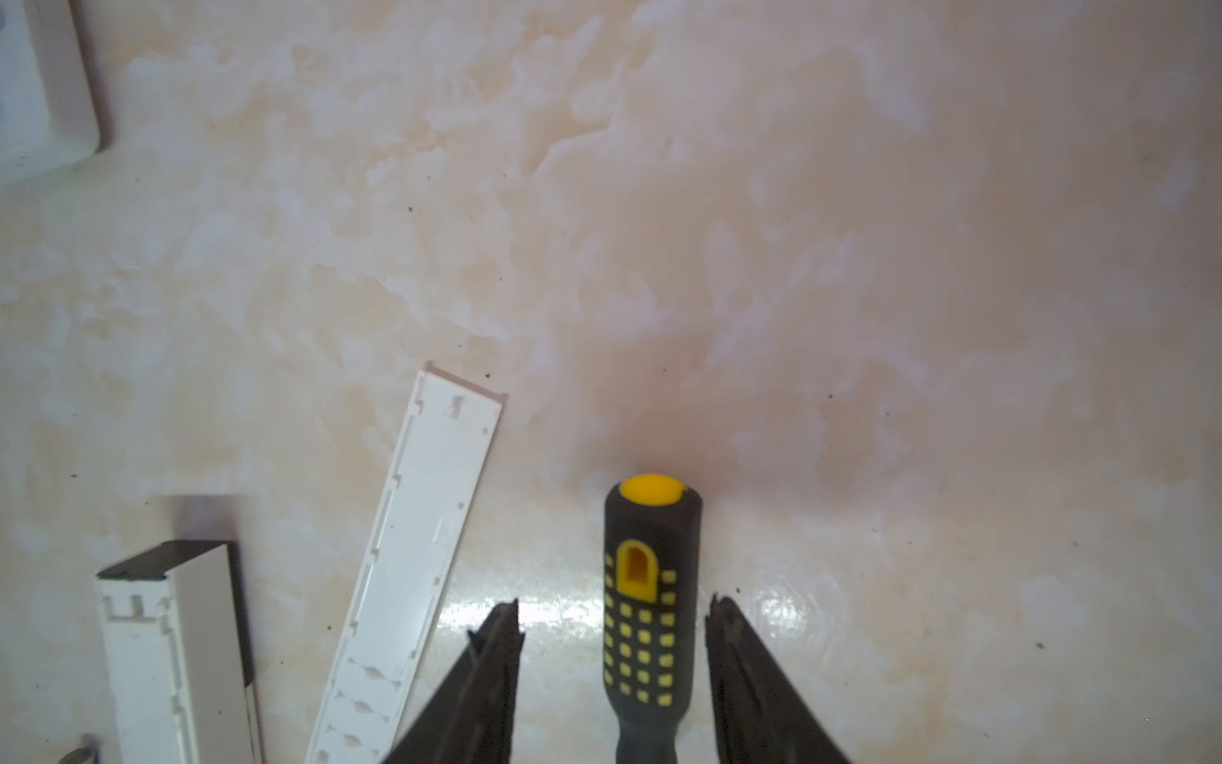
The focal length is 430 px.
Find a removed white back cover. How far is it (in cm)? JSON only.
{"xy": [452, 412], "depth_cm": 13.6}
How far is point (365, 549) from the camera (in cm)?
14.7
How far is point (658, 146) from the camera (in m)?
0.125
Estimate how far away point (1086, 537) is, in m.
0.121
